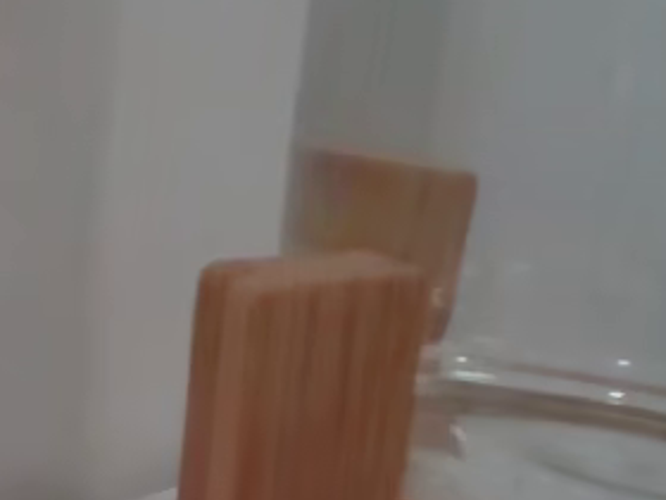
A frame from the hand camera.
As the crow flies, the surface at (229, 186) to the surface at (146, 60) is 0.07 metres.
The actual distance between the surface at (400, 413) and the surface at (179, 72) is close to 0.26 metres.
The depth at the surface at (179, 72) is 0.47 metres.
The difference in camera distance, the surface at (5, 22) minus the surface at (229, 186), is -0.10 metres.
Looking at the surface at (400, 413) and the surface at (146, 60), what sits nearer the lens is the surface at (400, 413).
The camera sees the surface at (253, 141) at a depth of 0.51 metres.
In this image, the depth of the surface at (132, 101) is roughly 0.45 metres.
